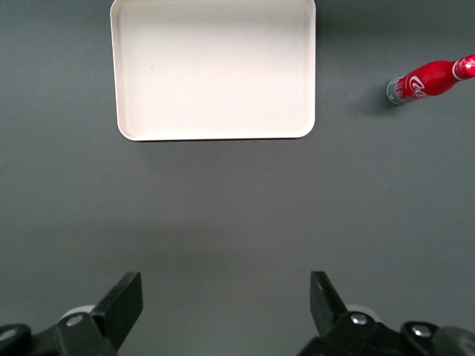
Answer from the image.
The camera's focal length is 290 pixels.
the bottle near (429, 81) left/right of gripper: right
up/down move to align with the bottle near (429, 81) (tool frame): 0.163 meters up
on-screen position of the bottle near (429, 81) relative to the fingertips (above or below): above
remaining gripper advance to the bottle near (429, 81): 0.292 meters
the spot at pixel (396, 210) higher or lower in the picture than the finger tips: higher
